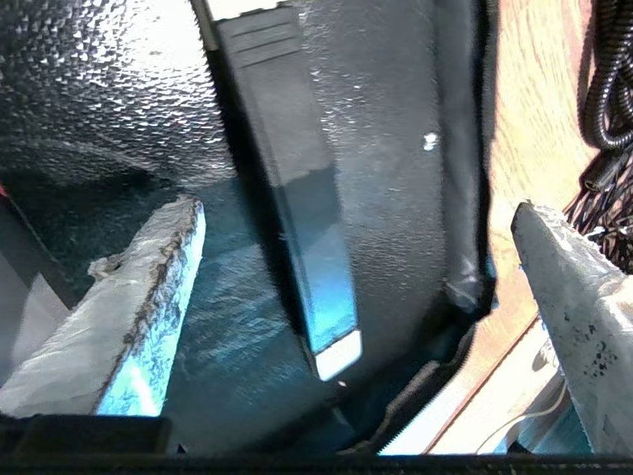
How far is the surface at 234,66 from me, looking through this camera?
Its depth is about 0.221 meters.
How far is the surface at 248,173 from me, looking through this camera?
Its depth is about 0.265 meters.
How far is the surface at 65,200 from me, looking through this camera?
Its depth is about 0.221 meters.
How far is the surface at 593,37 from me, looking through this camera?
Its depth is about 0.421 meters.
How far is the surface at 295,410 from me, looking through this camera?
Its depth is about 0.382 meters.
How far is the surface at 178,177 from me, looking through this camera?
Its depth is about 0.246 meters.
